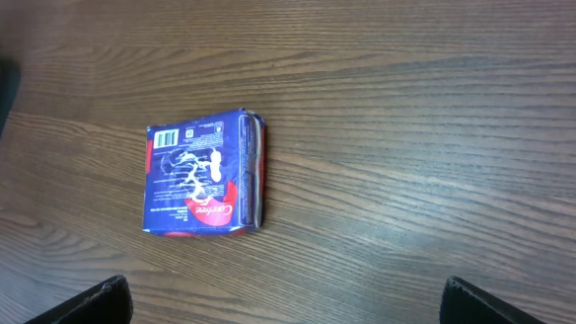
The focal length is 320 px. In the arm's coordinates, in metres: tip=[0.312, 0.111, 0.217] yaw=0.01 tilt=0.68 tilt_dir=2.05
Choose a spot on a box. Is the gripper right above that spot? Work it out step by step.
Box: pixel (204, 164)
Spot straight below the gripper: (366, 251)
Offset right in the picture ≈ -0.146 m
Offset up in the picture ≈ 0.082 m
Picture right, in the arm's axes = (cos(yaw), sin(yaw)) = (cos(0.01), sin(0.01)) = (1.000, 0.010)
Picture up, in the arm's axes = (-sin(yaw), cos(yaw)) = (-0.010, 1.000)
Move = offset right × picture right + offset up × picture up = -0.146 × (1.000, 0.010) + 0.082 × (-0.010, 1.000) = (-0.147, 0.081) m
Goal = tip + move = (0.312, 0.111) + (-0.147, 0.081) = (0.165, 0.192) m
Distance to move = √((-0.147)² + 0.081²) = 0.168 m
Lined up (within 0.02 m)? 0.168 ≥ 0.02, so no
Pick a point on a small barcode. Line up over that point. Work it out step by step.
Small barcode: pixel (165, 139)
Spot straight below the gripper: (366, 251)
Offset right in the picture ≈ -0.200 m
Offset up in the picture ≈ 0.114 m
Picture right, in the arm's axes = (cos(yaw), sin(yaw)) = (cos(0.01), sin(0.01)) = (1.000, 0.010)
Picture up, in the arm's axes = (-sin(yaw), cos(yaw)) = (-0.010, 1.000)
Move = offset right × picture right + offset up × picture up = -0.200 × (1.000, 0.010) + 0.114 × (-0.010, 1.000) = (-0.201, 0.112) m
Goal = tip + move = (0.312, 0.111) + (-0.201, 0.112) = (0.111, 0.223) m
Distance to move = √((-0.201)² + 0.112²) = 0.230 m
Already lined up (within 0.02 m)? 0.230 ≥ 0.02, so no
